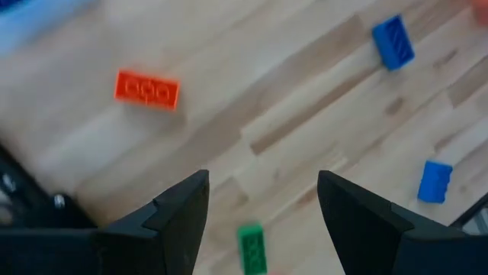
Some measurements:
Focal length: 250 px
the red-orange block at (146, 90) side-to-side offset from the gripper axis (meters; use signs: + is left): +0.118
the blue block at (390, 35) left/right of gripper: right
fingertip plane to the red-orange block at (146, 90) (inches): 6.8
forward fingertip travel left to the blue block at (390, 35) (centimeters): 26.8
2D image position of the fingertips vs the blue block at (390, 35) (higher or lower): lower
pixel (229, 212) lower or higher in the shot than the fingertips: lower
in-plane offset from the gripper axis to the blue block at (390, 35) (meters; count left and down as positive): -0.188, -0.075
